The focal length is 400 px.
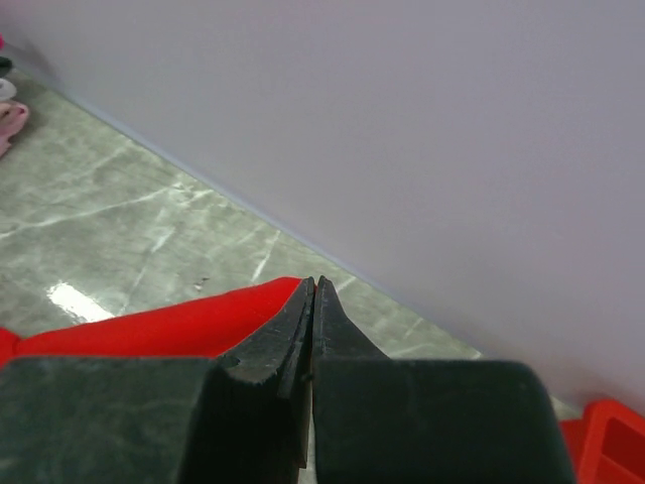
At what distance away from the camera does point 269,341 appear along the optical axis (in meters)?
0.089

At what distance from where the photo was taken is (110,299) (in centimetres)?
36.2

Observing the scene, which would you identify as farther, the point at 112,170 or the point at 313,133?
the point at 112,170

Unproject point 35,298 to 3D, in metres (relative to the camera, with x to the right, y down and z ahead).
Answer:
(-0.264, 0.053, 0.351)

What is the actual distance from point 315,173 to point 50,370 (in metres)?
0.292

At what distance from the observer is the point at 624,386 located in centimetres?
32.9

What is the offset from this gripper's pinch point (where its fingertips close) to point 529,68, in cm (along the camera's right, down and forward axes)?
(9.2, -9.3, 2.1)

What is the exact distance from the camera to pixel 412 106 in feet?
0.715

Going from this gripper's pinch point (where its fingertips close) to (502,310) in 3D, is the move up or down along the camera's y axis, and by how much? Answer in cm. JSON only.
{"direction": "down", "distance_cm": 4.0}

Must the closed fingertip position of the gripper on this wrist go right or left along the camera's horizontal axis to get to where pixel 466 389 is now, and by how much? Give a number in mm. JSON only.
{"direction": "right", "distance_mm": 16}

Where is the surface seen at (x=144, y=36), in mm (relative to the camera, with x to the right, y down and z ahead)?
(-138, -151, 292)

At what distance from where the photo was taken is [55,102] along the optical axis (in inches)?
16.96

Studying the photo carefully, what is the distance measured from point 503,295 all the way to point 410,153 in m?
0.149

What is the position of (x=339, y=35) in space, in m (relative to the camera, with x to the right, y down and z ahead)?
(0.005, -0.107, 0.207)

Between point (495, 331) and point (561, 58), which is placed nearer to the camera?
point (561, 58)

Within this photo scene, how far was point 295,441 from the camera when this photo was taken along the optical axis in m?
0.061

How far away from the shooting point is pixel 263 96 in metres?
0.277

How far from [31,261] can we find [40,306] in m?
0.045

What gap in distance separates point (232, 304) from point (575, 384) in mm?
323

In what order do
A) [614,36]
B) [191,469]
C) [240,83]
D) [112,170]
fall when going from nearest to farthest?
[191,469] < [614,36] < [240,83] < [112,170]

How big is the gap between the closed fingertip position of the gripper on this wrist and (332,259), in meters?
0.267

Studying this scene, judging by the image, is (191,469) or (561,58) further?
(561,58)

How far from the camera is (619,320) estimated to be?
268 millimetres

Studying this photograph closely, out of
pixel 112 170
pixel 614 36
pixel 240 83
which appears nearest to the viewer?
pixel 614 36

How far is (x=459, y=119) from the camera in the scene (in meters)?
0.209

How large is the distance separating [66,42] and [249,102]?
0.688 feet

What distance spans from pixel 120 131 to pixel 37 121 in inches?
3.30
